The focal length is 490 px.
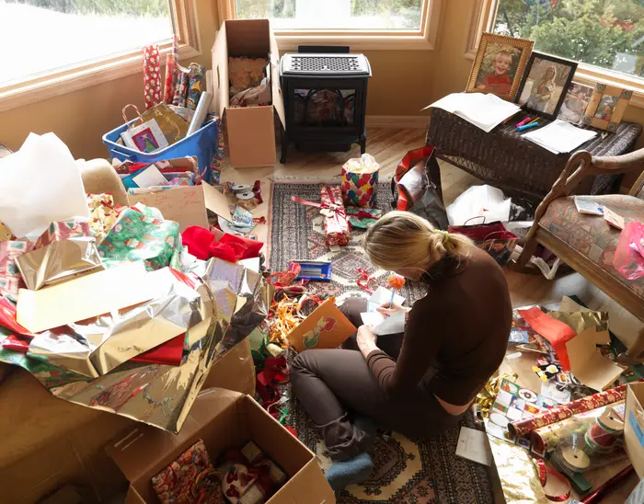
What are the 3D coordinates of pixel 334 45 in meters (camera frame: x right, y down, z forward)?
(0.08, -1.35, 3.23)

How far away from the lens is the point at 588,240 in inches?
76.9

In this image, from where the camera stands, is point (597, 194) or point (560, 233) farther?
point (597, 194)

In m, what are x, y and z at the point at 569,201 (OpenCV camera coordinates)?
(1.06, -0.21, 2.10)

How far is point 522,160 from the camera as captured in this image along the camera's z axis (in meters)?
2.51

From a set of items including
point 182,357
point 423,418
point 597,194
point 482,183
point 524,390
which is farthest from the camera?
point 482,183

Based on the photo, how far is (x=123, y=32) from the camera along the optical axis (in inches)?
114

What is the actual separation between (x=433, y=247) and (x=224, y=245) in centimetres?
75

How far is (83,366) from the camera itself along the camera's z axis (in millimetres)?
1048

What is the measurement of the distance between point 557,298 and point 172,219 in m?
1.81

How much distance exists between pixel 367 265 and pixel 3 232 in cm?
152

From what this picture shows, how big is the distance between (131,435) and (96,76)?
215cm

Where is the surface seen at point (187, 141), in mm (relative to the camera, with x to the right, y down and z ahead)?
(-679, -559, 2490)

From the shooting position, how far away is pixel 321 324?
1.86 metres

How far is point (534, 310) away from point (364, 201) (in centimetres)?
106

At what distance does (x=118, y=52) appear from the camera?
9.35 feet

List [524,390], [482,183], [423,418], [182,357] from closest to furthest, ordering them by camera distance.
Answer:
[182,357]
[423,418]
[524,390]
[482,183]

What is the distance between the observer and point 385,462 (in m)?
1.62

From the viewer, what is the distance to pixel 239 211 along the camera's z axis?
104 inches

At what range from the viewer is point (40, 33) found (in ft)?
8.51

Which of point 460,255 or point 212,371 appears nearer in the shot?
point 460,255

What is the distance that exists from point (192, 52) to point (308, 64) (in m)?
0.75

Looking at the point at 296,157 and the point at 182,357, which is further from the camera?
the point at 296,157
